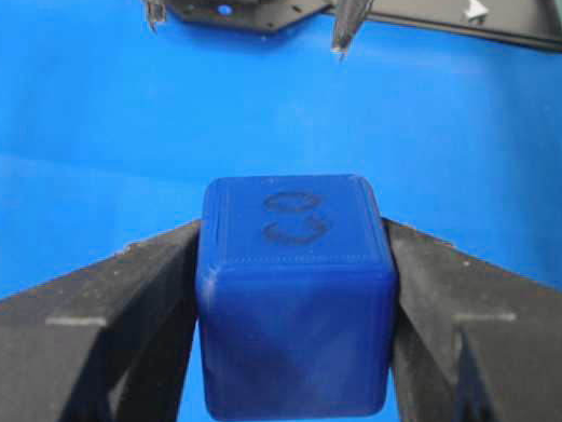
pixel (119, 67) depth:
23.8 inches
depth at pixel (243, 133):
23.2 inches
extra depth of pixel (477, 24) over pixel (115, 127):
5.5 inches
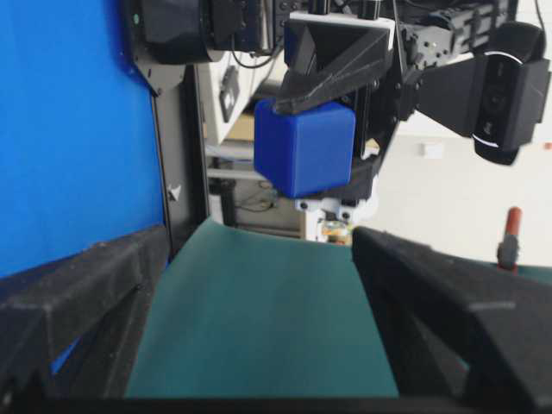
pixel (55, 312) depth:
3.6 inches
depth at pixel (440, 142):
123.4 inches
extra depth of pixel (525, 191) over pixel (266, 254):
86.7 inches
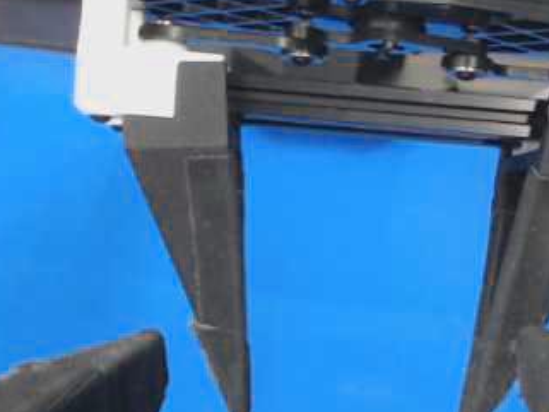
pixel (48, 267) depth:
24.0 inches
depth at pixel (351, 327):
23.4 inches
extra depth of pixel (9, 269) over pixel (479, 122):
14.4 inches
